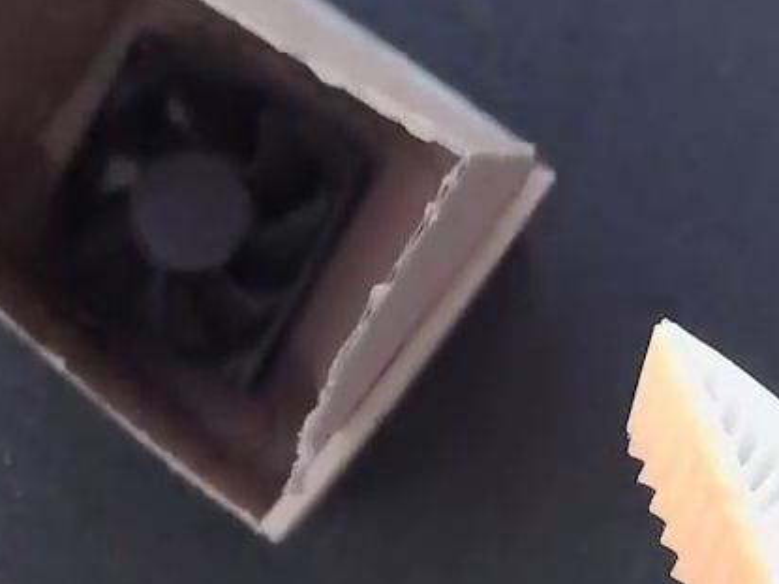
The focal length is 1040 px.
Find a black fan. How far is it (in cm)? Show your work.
Location: (209, 192)
Endpoints: (135, 331), (262, 86)
Size in pixels = sqrt((262 - 135)**2 + (331 - 86)**2) = 276 px
Actual size ~ 9.5 cm
Distance = focal length * actual size / size in pixels = 1040 * 9.5 / 276 = 35.8 cm
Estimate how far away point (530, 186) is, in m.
0.28
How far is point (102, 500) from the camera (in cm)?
36.6
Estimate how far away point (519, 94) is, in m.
0.37
